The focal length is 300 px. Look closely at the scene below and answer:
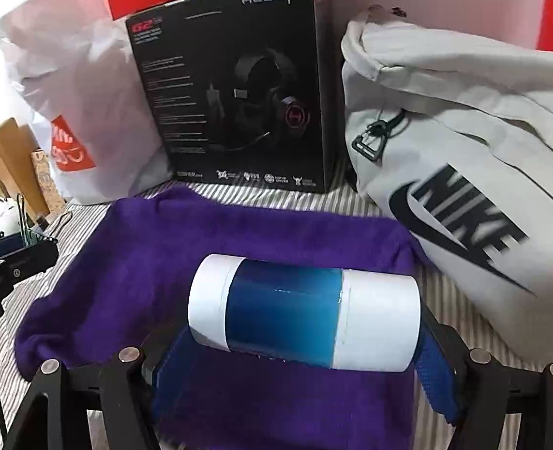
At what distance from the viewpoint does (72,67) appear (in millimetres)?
232

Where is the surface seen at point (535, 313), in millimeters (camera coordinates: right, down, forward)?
(170, 62, 136)

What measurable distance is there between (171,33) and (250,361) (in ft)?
1.009

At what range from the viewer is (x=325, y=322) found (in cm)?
8.5

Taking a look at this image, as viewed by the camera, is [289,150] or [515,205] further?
[289,150]

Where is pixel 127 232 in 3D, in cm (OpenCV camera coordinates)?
(-17.7, 1.0, 32.0)

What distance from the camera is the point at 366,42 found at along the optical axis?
188 millimetres

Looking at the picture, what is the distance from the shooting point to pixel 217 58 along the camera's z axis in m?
0.251

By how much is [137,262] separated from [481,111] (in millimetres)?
352

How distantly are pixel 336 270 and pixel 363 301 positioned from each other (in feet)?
0.051

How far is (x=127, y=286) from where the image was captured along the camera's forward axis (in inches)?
10.94

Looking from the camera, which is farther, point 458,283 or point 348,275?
point 458,283

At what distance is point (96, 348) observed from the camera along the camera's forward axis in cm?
23.2

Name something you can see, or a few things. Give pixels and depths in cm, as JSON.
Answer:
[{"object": "blue-and-white cylinder", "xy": [303, 313], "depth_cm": 8.7}]

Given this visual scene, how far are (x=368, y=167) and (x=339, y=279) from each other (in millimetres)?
201

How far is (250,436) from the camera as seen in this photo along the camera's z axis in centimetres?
16.9

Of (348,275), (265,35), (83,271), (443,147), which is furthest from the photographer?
(83,271)

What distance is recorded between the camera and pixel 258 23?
0.216 meters
